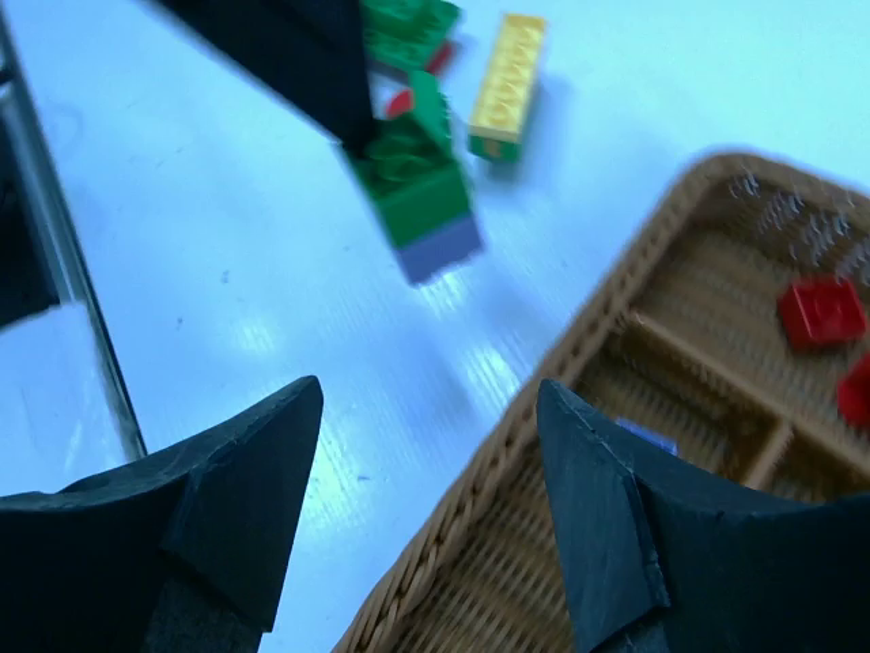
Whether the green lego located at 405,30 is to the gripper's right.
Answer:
no
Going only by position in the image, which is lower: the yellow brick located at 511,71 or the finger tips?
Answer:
the finger tips
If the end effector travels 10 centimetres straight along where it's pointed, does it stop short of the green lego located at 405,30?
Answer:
yes
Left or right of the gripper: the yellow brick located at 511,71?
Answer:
right
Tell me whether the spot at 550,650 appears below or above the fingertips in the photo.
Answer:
below
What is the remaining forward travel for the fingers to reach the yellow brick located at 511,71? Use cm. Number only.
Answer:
25.9
